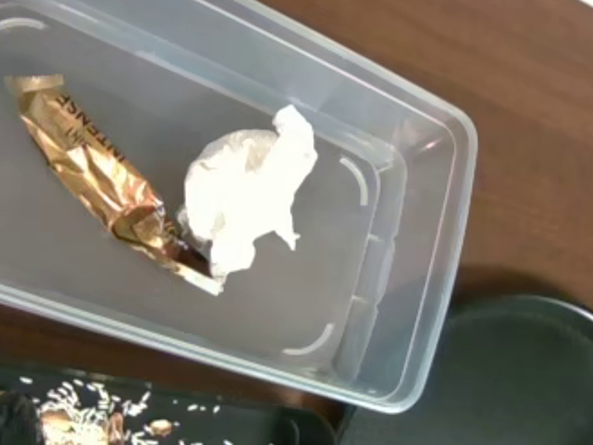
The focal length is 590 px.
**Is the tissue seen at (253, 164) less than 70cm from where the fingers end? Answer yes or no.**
Yes

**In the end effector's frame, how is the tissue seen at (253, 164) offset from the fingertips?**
4.7cm to the left / 6.1cm down / 26.8cm forward

